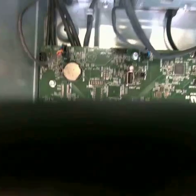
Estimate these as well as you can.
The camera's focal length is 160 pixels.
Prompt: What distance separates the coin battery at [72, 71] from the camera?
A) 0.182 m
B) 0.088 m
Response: A) 0.182 m

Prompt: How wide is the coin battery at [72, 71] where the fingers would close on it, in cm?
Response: 2.0 cm

